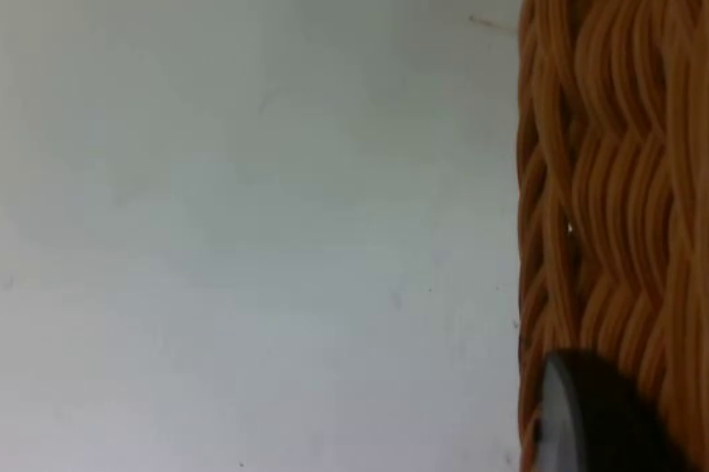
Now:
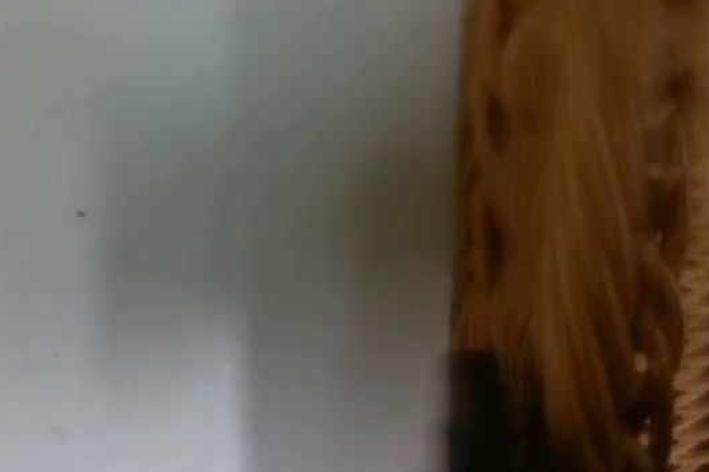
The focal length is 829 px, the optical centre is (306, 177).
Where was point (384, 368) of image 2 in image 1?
out of view
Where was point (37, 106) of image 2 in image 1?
[234, 424]
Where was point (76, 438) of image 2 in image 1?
out of view
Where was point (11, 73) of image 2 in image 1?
[230, 409]
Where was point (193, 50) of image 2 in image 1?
[298, 411]
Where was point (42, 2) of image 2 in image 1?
[250, 382]
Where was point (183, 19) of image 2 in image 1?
[299, 397]
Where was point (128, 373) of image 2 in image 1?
out of view
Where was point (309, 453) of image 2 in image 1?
out of view
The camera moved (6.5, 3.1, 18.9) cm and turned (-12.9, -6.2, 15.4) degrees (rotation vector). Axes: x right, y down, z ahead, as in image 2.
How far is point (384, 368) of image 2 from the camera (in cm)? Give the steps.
Match in image 1: out of view, so can't triangulate
Depth ≈ 16.0 cm
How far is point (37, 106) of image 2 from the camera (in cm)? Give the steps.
Match in image 1: (234, 424)
Lens distortion: small
Without the rotation = (234, 424) rotated by (12.9, 6.2, -15.4) degrees = (365, 230)
Parallax in x = 365 - 37 = 328 px
Pixels from centre = 365 - 306 = 59 px
Depth = (focal length · move right - pixels from centre · move ahead) / parallax = (829 · 6.5 - 59 · 18.9) / 328 = (5388.5 - 1115.1) / 328 = 4273.4 / 328 = 13.0 cm
